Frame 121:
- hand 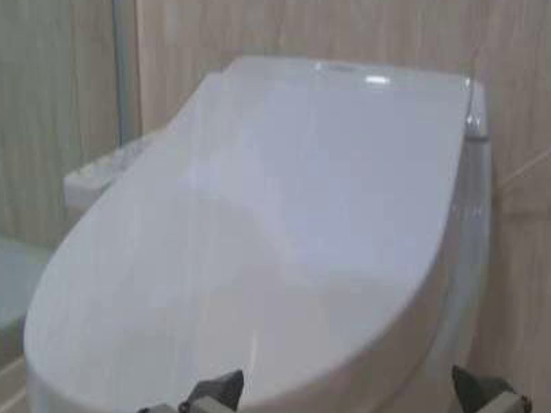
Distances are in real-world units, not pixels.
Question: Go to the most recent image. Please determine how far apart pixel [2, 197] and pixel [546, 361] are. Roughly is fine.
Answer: 1064 mm

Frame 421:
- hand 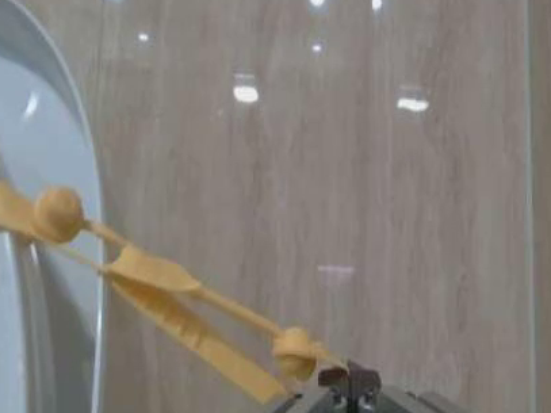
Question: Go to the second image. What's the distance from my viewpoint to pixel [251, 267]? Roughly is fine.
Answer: 433 mm

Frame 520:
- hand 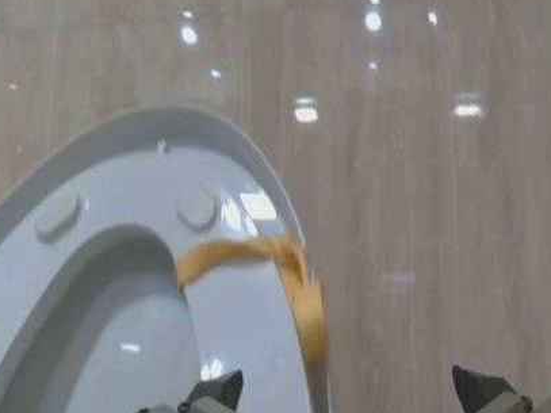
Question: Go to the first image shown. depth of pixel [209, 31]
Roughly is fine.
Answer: 966 mm

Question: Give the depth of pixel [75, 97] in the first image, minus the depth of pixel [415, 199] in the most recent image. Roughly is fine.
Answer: 492 mm

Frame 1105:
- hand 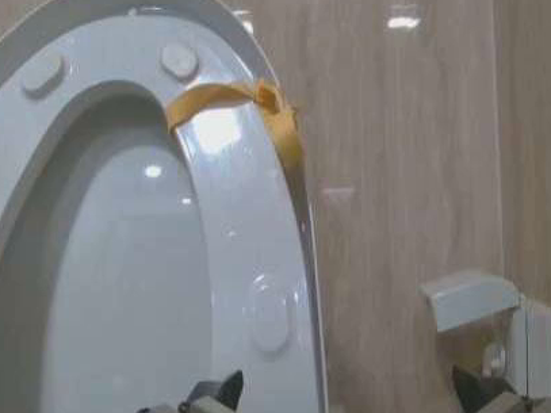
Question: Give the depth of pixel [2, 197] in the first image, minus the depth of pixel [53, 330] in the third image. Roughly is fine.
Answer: 555 mm

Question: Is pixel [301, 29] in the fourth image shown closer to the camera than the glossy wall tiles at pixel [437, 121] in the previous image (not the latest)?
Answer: no

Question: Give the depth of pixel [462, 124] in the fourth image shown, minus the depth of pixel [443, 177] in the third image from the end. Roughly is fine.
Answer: 212 mm

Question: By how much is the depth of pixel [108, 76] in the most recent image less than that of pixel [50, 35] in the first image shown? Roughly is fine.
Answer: 551 mm

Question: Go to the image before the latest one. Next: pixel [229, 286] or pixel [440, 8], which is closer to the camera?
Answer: pixel [229, 286]

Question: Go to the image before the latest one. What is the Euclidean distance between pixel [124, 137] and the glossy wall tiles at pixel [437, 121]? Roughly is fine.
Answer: 396 mm

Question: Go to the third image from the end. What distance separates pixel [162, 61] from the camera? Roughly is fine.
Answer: 495 mm

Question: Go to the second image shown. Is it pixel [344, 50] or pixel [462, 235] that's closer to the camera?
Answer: pixel [462, 235]

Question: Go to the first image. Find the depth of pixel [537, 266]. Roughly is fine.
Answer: 707 mm

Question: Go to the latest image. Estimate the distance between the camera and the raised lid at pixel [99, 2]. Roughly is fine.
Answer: 503 mm

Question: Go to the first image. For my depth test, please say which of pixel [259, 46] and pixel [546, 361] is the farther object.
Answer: pixel [259, 46]

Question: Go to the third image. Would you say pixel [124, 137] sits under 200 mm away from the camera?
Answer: no

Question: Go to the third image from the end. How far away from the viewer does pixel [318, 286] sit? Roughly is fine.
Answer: 416 mm

